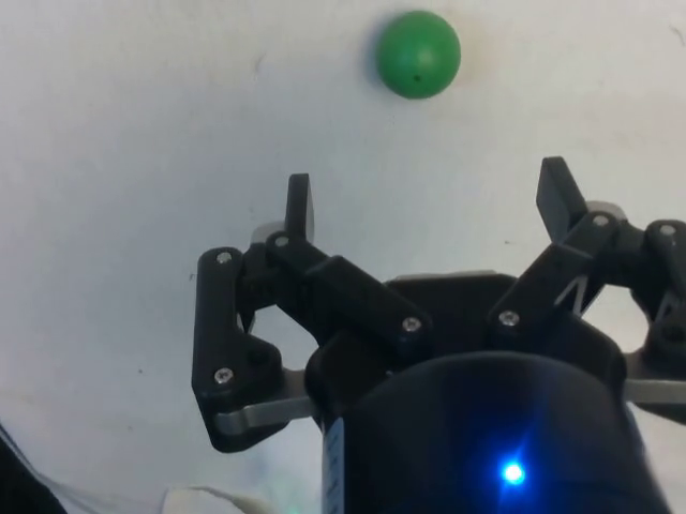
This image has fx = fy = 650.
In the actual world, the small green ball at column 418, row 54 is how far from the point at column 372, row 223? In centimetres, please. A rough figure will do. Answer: That's roughly 14 cm.
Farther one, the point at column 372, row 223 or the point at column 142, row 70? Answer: The point at column 372, row 223.
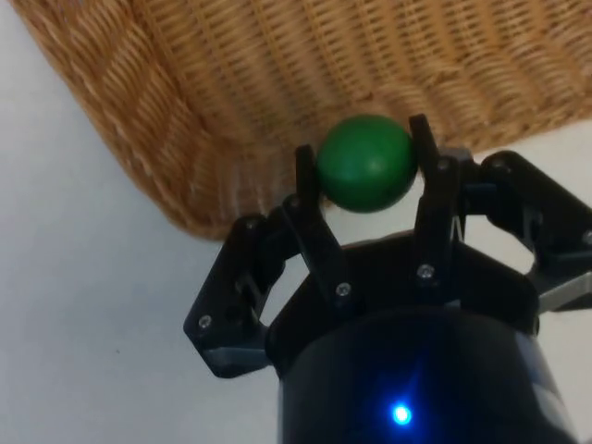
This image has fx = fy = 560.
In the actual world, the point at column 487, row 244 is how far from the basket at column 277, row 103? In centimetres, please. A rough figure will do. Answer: That's roughly 19 cm.
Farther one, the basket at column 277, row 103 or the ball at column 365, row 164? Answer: The basket.
